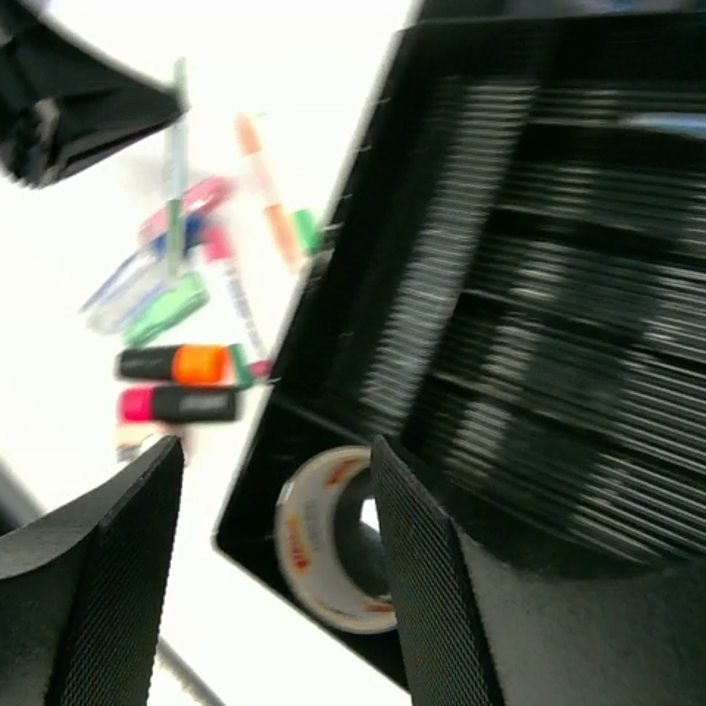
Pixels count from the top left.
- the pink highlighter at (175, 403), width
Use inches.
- Close to 1.0 inches.
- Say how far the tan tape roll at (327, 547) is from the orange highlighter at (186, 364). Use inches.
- 6.3 inches
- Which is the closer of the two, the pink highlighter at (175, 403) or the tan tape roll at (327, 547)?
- The tan tape roll sits closer.
